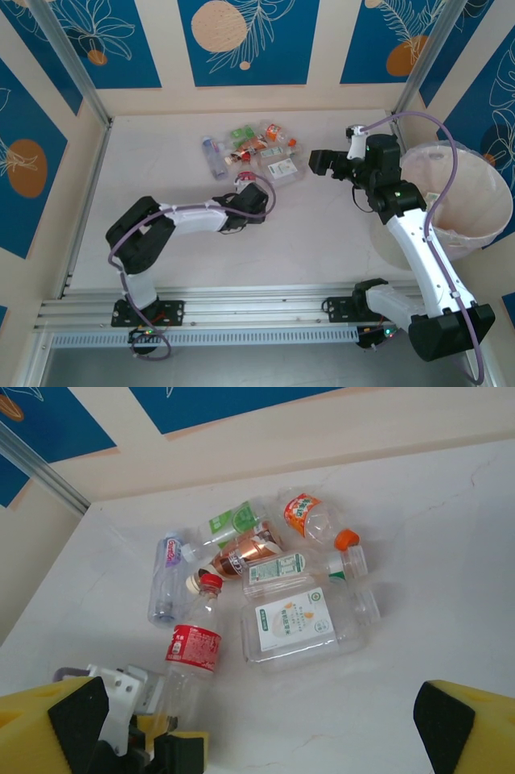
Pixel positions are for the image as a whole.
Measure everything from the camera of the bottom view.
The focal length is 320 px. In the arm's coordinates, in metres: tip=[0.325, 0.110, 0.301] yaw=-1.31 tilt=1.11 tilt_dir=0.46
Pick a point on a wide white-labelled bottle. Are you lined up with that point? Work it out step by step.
Wide white-labelled bottle: at (293, 621)
Going straight down, the gripper lands at: (365, 766)
Error right in the image ≈ -0.051 m
Error up in the image ≈ 0.147 m
Image right, in the arm's axes = (cos(yaw), sin(yaw)) = (cos(-1.31), sin(-1.31)) = (0.258, -0.966)
Image up, in the arm's axes = (-sin(yaw), cos(yaw)) = (0.966, 0.258)
Move = error right * image right + error up * image up = -0.051 * (0.258, -0.966) + 0.147 * (0.966, 0.258) = (0.129, 0.087) m
Target = tip + move = (0.325, 0.110) + (0.129, 0.087) = (0.454, 0.197) m
Length of the move = sqrt(0.129^2 + 0.087^2) = 0.156 m
Lined up (within 0.02 m)? 0.156 >= 0.02, so no
